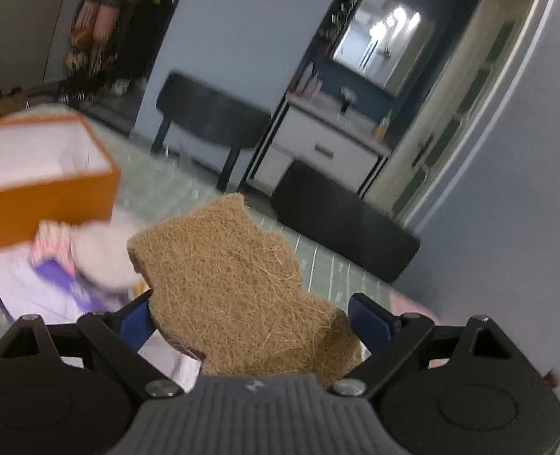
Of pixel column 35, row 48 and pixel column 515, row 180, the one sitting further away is pixel column 35, row 48.
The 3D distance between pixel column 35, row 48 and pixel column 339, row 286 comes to 2809 millimeters.
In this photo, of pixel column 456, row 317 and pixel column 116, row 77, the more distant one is pixel column 116, row 77.
